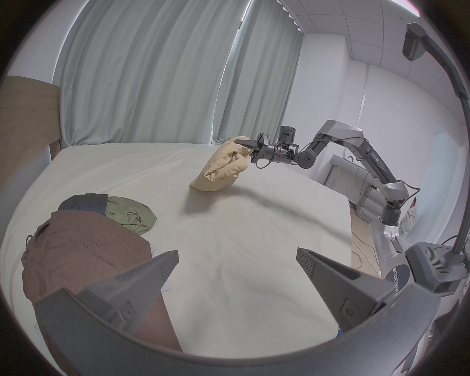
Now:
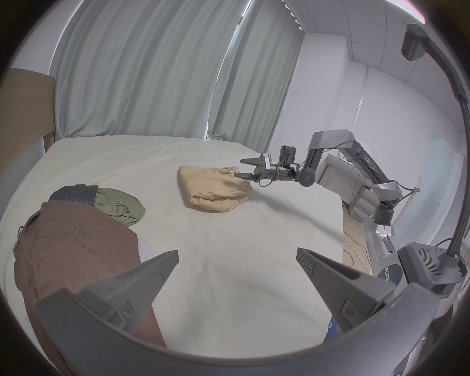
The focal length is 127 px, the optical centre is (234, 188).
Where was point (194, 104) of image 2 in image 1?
[199, 110]
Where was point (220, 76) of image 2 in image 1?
[223, 81]
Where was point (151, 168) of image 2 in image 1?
[159, 175]
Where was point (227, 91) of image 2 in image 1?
[231, 96]
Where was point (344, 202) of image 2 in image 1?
[351, 202]
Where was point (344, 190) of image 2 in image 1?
[350, 191]
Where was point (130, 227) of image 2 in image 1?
[142, 235]
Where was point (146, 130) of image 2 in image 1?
[153, 136]
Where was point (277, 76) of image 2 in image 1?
[279, 79]
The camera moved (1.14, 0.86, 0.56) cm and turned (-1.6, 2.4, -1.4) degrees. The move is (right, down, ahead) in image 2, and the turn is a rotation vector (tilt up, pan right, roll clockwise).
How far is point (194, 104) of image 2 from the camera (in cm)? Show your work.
Match in image 1: (199, 110)
Lens distortion: too large to triangulate
Estimated depth: about 109.2 cm
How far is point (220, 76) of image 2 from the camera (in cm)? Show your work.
Match in image 1: (223, 81)
Lens distortion: too large to triangulate
Estimated depth: about 105.8 cm
